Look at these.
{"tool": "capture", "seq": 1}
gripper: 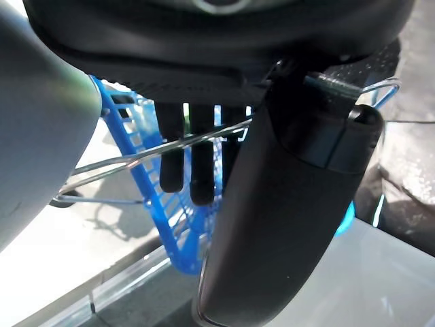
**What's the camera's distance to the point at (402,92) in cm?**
Measured from the camera, the point at (402,92) is 63.2 cm away.

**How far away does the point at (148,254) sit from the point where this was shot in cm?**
From the viewpoint of this photo, the point at (148,254) is 61.2 cm away.

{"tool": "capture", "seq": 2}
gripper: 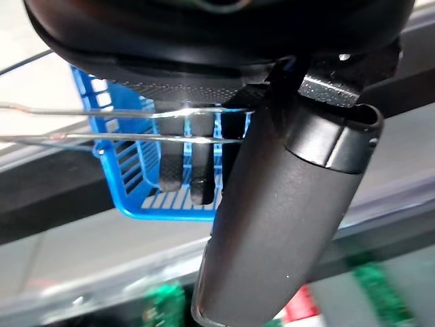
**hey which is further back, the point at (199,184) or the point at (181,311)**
When the point at (199,184) and the point at (181,311) are compared by camera distance, the farther is the point at (181,311).

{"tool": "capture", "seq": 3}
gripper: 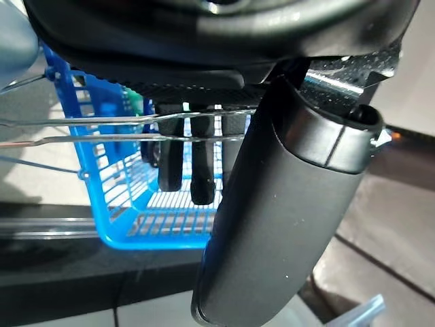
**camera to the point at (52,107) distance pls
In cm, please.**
From the look of it, the point at (52,107) is 51.4 cm from the camera.

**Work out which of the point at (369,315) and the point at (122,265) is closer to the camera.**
Depth-wise, of the point at (369,315) and the point at (122,265), the nearer is the point at (122,265).

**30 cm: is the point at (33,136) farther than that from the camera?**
yes

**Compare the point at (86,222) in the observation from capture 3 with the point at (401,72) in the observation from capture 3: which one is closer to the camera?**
In the comparison between the point at (86,222) in the observation from capture 3 and the point at (401,72) in the observation from capture 3, the closer to the camera is the point at (86,222) in the observation from capture 3.

